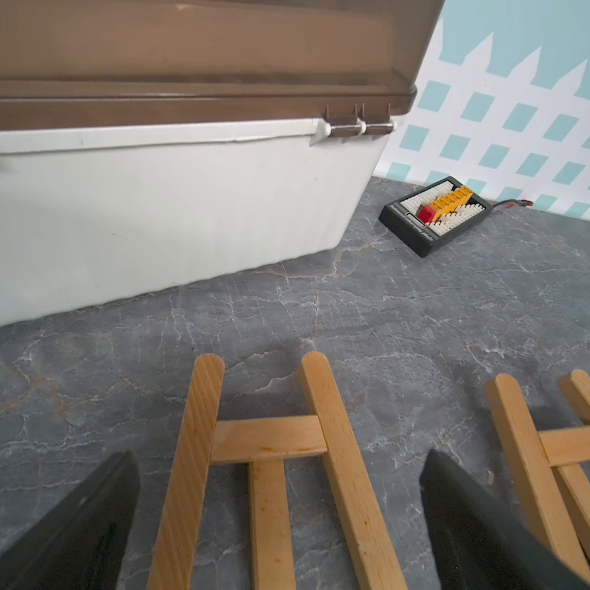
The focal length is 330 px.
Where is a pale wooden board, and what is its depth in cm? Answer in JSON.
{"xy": [264, 439], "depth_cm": 17.9}
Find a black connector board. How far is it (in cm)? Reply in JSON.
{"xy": [398, 220], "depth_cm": 35.3}
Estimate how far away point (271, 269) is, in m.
0.30
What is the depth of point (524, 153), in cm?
44.6
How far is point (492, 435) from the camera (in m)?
0.24
